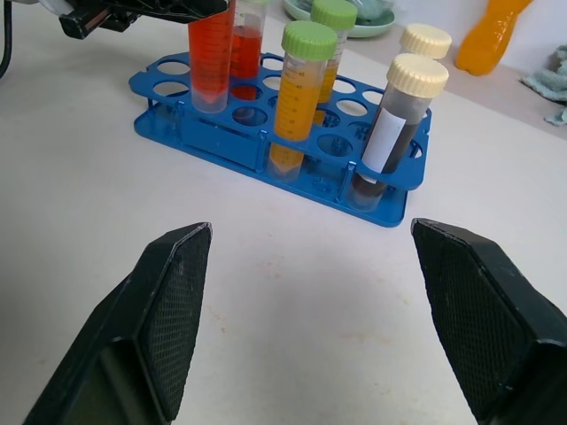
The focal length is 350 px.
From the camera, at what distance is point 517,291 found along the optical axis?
0.209 ft

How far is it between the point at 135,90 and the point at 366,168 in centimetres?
18.8

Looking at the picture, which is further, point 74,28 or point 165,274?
point 74,28

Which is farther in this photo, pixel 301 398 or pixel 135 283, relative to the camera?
pixel 301 398

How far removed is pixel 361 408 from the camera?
186 mm

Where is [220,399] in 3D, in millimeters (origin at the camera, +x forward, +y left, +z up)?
(176, 30, -96)

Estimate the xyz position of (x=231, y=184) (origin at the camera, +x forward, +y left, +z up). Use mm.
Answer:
(283, 38, 20)

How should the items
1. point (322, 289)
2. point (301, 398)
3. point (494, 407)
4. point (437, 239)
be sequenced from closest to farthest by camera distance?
point (494, 407), point (437, 239), point (301, 398), point (322, 289)

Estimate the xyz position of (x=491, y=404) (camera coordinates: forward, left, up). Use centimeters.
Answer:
(6.5, -3.9, -3.6)

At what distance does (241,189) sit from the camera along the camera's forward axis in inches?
11.04

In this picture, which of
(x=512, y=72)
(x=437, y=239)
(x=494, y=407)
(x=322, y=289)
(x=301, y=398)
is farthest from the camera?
(x=512, y=72)

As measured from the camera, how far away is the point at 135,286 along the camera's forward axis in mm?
64

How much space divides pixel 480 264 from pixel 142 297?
0.214 feet

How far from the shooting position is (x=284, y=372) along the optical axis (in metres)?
0.191

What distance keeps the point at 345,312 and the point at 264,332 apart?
5.4 centimetres

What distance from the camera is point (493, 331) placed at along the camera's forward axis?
65mm

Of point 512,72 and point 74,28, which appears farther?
point 512,72

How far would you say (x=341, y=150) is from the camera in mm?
278

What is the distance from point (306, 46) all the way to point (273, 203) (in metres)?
0.115

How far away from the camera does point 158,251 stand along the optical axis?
73mm

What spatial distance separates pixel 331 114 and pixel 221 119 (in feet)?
0.316

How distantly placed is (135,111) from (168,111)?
0.099 feet

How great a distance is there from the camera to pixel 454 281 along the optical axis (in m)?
0.078
